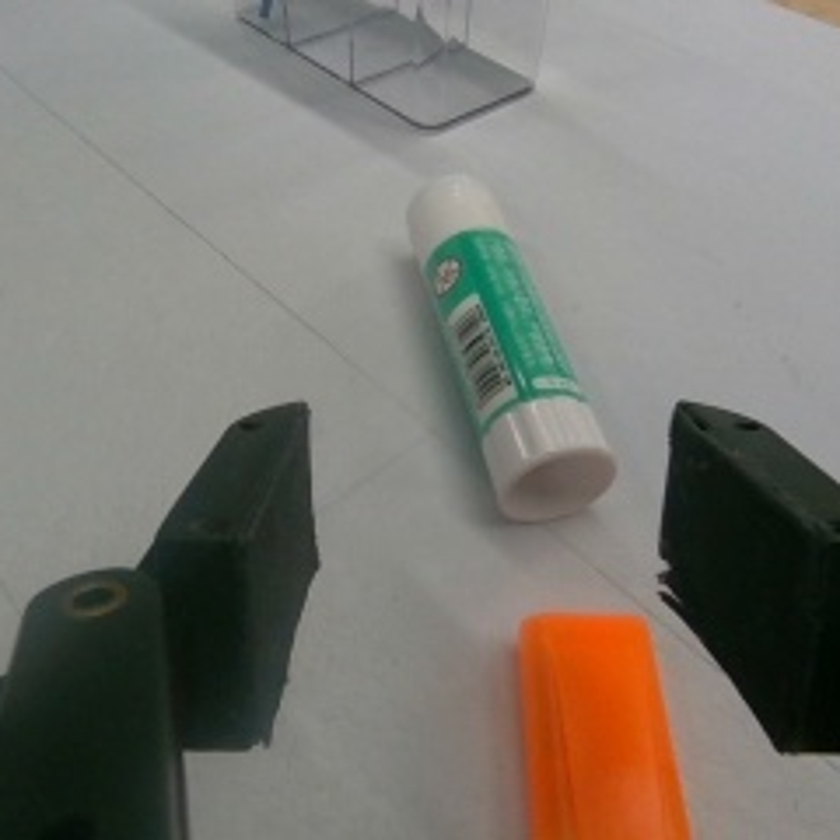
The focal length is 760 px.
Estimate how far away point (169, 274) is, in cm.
21.5
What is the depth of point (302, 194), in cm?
24.3
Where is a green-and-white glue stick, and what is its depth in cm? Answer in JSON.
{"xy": [509, 351], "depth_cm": 16.4}
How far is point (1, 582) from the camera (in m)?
0.152
